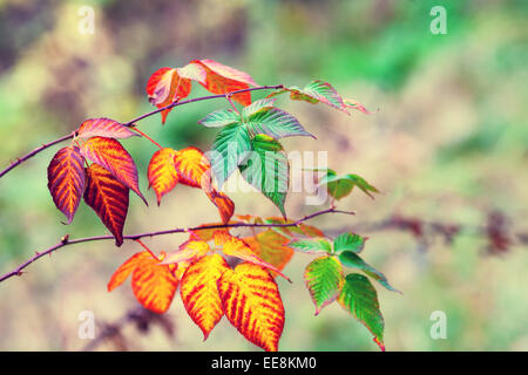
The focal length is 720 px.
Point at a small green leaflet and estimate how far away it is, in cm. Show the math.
Location: (268, 170)
Opposite edges: (257, 135), (283, 216)
Size in pixels = √((283 − 257)² + (216 − 135)²) = 85 px
Actual size ≈ 5.1 cm
Depth = focal length × actual size / size in pixels = 720 × 5.1 / 85 = 43.2 cm
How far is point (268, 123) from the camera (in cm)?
45.0
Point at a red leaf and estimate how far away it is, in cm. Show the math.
Location: (252, 304)
Opposite edges: (236, 267), (275, 350)
Size in pixels = √((275 − 236)² + (350 − 267)²) = 92 px
Actual size ≈ 5.7 cm
Depth = focal length × actual size / size in pixels = 720 × 5.7 / 92 = 44.6 cm
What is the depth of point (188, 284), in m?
0.455
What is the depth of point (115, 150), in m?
0.443
